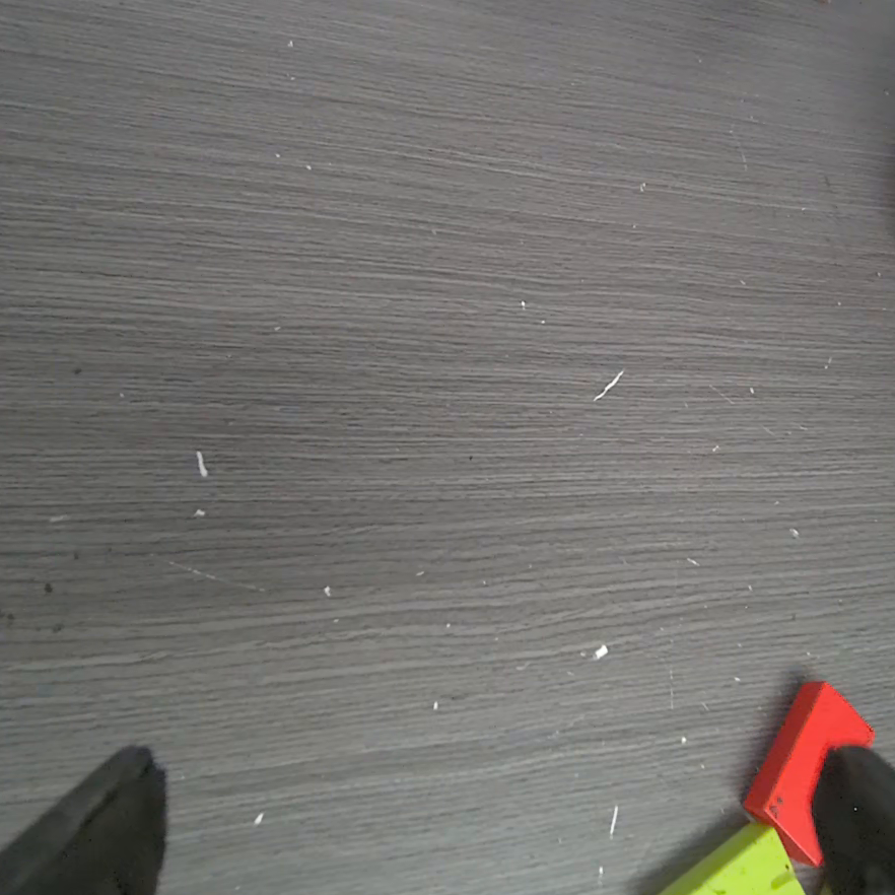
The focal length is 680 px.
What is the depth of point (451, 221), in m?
0.34
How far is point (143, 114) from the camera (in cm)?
31.9
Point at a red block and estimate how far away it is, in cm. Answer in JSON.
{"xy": [822, 723], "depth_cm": 28.4}
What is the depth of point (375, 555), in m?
0.27
